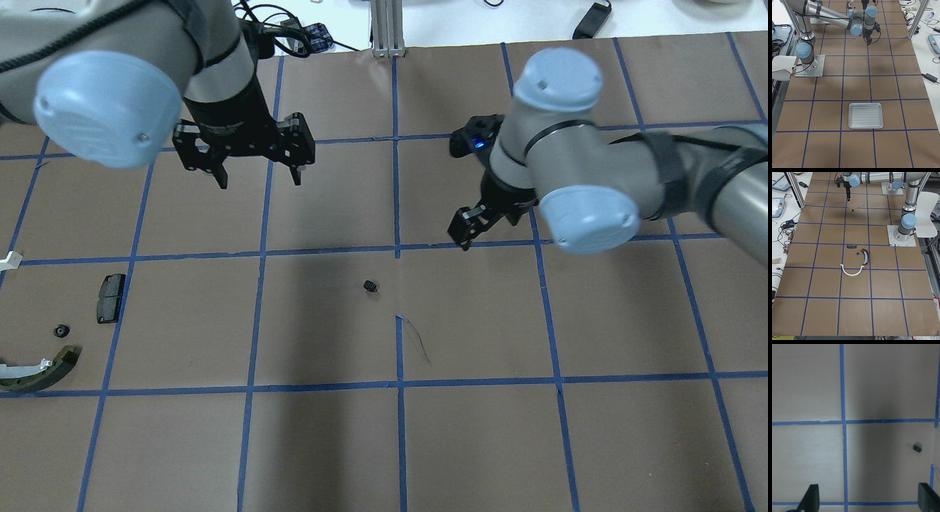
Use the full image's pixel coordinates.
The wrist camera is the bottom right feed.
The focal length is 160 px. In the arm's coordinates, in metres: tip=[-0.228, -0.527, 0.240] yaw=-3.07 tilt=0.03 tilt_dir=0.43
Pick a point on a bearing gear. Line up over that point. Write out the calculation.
Bearing gear: at (918, 448)
Going straight down, the gripper lands at: (863, 439)
Offset right in the image ≈ 0.137 m
Offset up in the image ≈ -0.023 m
Image right, in the arm's axes = (cos(yaw), sin(yaw)) = (cos(-3.07), sin(-3.07)) = (-0.997, -0.072)
Image up, in the arm's axes = (-sin(yaw), cos(yaw)) = (0.072, -0.997)
Move = offset right * image right + offset up * image up = 0.137 * (-0.997, -0.072) + (-0.023) * (0.072, -0.997) = (-0.138, 0.013) m
Target = tip + move = (-0.228, -0.527) + (-0.138, 0.013) = (-0.366, -0.514) m
Distance to move = sqrt((-0.138)^2 + 0.013^2) = 0.139 m
Lined up to begin with (within 0.02 m)? 0.139 >= 0.02, so no
